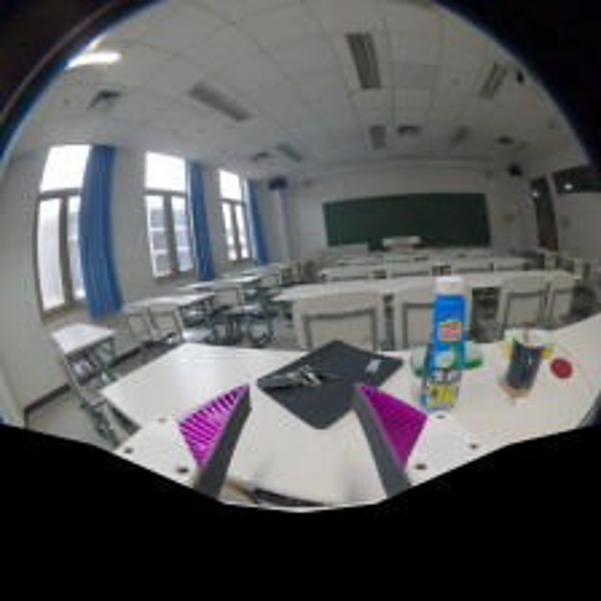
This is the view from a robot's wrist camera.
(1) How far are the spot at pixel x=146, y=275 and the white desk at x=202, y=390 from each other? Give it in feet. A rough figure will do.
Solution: 10 feet.
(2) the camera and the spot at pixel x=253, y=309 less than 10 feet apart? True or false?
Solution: True.
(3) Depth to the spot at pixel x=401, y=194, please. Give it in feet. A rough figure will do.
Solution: 18 feet.
